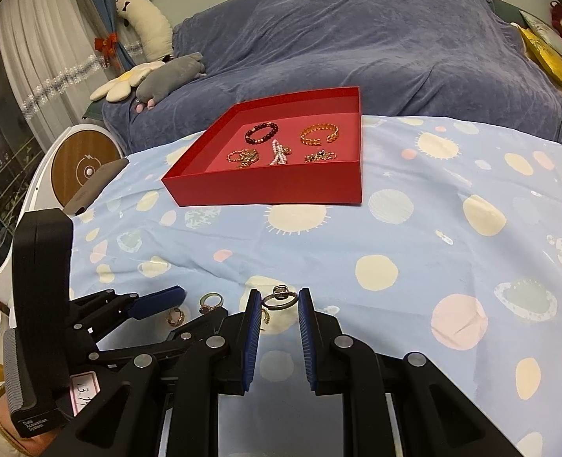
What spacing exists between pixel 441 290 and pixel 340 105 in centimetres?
33.8

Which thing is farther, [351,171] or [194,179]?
[194,179]

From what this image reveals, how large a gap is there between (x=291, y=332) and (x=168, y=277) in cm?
14.2

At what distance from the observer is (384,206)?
0.728ft

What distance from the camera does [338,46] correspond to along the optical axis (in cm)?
83.1

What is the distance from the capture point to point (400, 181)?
0.782 ft

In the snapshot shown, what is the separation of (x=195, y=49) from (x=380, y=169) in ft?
5.141

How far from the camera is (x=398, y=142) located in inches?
11.06

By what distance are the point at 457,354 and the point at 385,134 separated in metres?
0.290

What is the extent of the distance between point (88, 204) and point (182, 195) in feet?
1.146

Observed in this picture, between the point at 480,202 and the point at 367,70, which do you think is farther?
the point at 367,70

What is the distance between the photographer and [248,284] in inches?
7.73

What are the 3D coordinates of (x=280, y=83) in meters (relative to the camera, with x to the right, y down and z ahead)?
(0.000, -0.512, 0.742)

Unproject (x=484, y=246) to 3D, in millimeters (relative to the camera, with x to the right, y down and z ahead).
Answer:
(180, 15, 158)

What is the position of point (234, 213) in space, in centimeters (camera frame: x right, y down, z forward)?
(-5.2, -1.7, 26.8)

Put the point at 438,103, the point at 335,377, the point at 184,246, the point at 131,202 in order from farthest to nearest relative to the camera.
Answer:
the point at 438,103
the point at 131,202
the point at 184,246
the point at 335,377

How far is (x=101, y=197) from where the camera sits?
1.428ft

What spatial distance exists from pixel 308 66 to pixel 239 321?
2.927 ft

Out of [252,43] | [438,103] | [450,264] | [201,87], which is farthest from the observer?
[252,43]

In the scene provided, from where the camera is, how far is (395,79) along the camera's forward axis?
23.88 inches

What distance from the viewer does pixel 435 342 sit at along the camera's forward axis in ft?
0.416

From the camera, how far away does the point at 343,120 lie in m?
0.359
